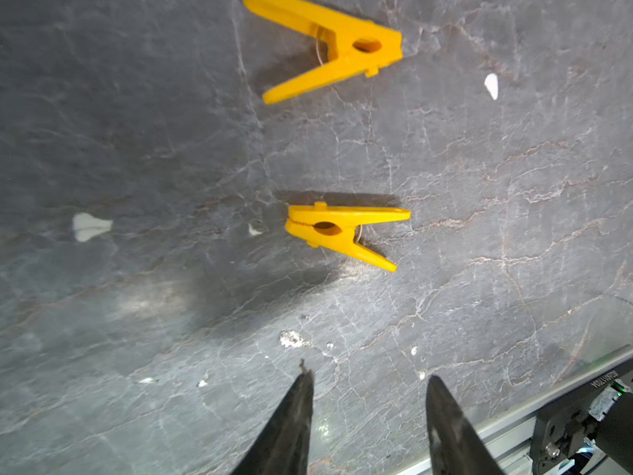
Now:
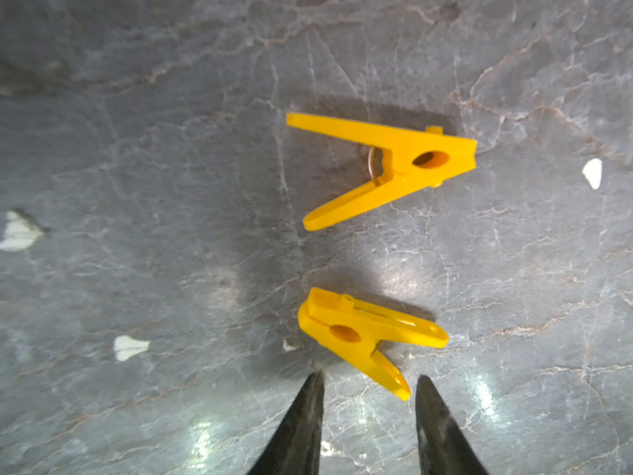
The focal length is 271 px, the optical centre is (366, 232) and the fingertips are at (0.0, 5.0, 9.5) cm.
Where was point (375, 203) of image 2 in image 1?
[324, 80]
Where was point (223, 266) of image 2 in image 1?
[187, 143]
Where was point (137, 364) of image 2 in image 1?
[99, 246]
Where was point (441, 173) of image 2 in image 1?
[376, 59]
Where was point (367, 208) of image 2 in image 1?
[317, 83]
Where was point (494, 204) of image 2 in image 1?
[421, 105]
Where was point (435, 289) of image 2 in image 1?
[380, 179]
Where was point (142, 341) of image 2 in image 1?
[104, 220]
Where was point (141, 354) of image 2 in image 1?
[103, 235]
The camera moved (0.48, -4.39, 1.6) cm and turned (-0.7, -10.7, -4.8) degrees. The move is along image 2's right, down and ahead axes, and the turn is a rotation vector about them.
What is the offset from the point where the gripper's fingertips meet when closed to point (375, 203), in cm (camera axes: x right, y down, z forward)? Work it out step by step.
Match in image 1: (324, 80)
Lens distortion: small
Corrected for the turn = (324, 80) rotated by (0.7, 10.7, 4.8) degrees = (388, 76)
Shift in y = 76 − 203 = -127 px
Pixels from centre = 76 − 232 = -156 px
Depth = (focal length × move down − pixels from centre × move ahead) ÷ shift = (271 × (-4.39) − (-156) × 1.6) ÷ (-127) = (-1189.69 − (-249.6)) ÷ (-127) = -940.09 ÷ (-127) = 7.4 cm
Right of the camera = (x − centre x) × depth ÷ focal length = (375 − 366) × 7.4 ÷ 271 = 0.2 cm
Down from the camera = (y − centre y) × depth ÷ focal length = (203 − 232) × 7.4 ÷ 271 = -0.8 cm
From the fingertips = (right, down, depth) − fingertips = (0.2, -0.8, 7.4) − (0.0, 5.0, 9.5) = (0.2, -5.8, -2.1) cm
Between the fingers? no
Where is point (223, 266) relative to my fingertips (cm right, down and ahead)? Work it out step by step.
Match in image 1: (187, 143)
Lens distortion: small
Corrected for the turn = (187, 143) rotated by (0.7, 10.7, 4.8) degrees = (259, 136)
Shift in y = 136 − 266 = -130 px
Pixels from centre = 136 − 232 = -96 px
Depth = (focal length × move down − pixels from centre × move ahead) ÷ shift = (271 × (-4.39) − (-96) × 1.6) ÷ (-130) = (-1189.69 − (-153.6)) ÷ (-130) = -1036.09 ÷ (-130) = 8.0 cm
Right of the camera = (x − centre x) × depth ÷ focal length = (223 − 366) × 8.0 ÷ 271 = -4.2 cm
Down from the camera = (y − centre y) × depth ÷ focal length = (266 − 232) × 8.0 ÷ 271 = 1.0 cm
From the fingertips = (right, down, depth) − fingertips = (-4.2, 1.0, 8.0) − (0.0, 5.0, 9.5) = (-4.2, -4.0, -1.5) cm
Between the fingers? no
